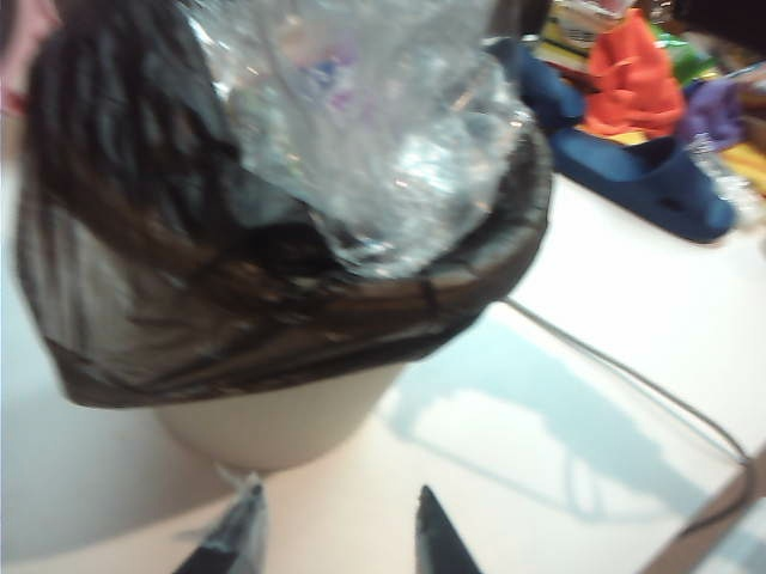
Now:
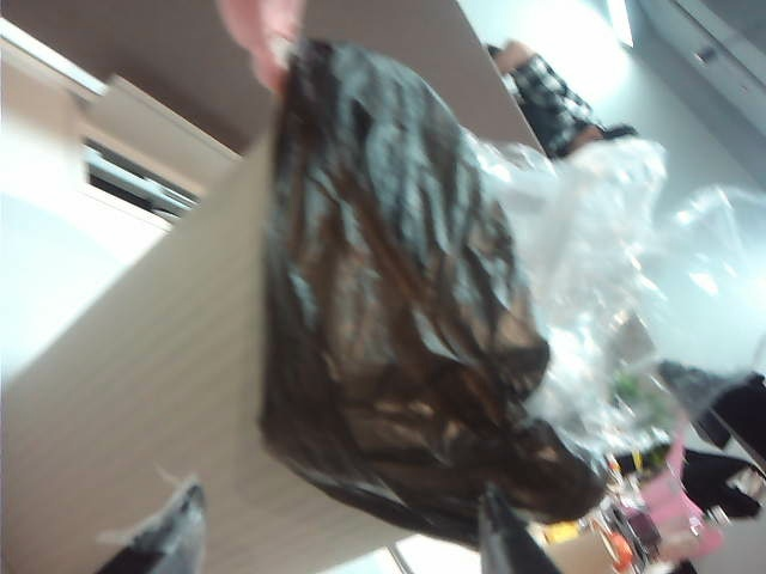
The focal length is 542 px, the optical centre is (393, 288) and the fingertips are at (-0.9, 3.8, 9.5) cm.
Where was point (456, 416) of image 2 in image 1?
[241, 312]
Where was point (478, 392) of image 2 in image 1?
[241, 287]
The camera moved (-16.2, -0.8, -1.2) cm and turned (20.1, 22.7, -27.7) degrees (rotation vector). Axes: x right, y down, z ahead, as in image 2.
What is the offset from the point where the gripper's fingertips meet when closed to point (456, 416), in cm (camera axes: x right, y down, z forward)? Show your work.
In image 1: (241, 312)
Lens distortion: small
Without the rotation = (241, 312) rotated by (-20.1, -22.7, 27.7) degrees = (-93, 375)
Shift in x = -93 - 456 = -549 px
Pixels from centre = -93 - 393 = -486 px
Depth = (focal length · move right - pixels from centre · move ahead) / shift = (542 · (-16.2) - (-486) · (-1.2)) / (-549) = (-8780.4 - 583.2) / (-549) = -9363.6 / (-549) = 17.1 cm
Right of the camera = (x - centre x) · depth / focal length = (456 - 393) · 17.1 / 542 = 2.0 cm
Down from the camera = (y - centre y) · depth / focal length = (416 - 288) · 17.1 / 542 = 4.0 cm
Offset = (right, down, depth) - fingertips = (2.0, 4.0, 17.1) - (-0.9, 3.8, 9.5) = (2.9, 0.2, 7.6) cm
Would the fingertips close on that exact spot? no
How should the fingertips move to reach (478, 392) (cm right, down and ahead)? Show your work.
In image 1: (241, 287)
Lens distortion: small
Without the rotation = (241, 287) rotated by (-20.1, -22.7, 27.7) degrees = (-69, 347)
Shift in x = -69 - 478 = -547 px
Pixels from centre = -69 - 393 = -462 px
Depth = (focal length · move right - pixels from centre · move ahead) / shift = (542 · (-16.2) - (-462) · (-1.2)) / (-547) = (-8780.4 - 554.4) / (-547) = -9334.8 / (-547) = 17.1 cm
Right of the camera = (x - centre x) · depth / focal length = (478 - 393) · 17.1 / 542 = 2.7 cm
Down from the camera = (y - centre y) · depth / focal length = (392 - 288) · 17.1 / 542 = 3.3 cm
Offset = (right, down, depth) - fingertips = (2.7, 3.3, 17.1) - (-0.9, 3.8, 9.5) = (3.6, -0.5, 7.6) cm
Would the fingertips close on that exact spot? no
